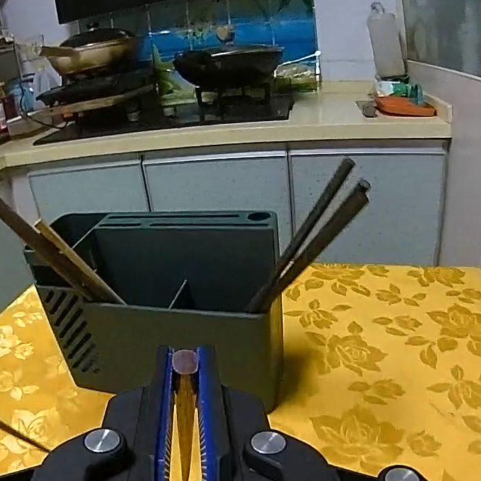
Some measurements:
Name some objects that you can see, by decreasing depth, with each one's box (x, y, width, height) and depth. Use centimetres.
black gas stove: [34, 63, 258, 82]; 119.8 cm
black wok: [173, 45, 110, 46]; 103.1 cm
dark green utensil holder: [26, 212, 256, 198]; 36.1 cm

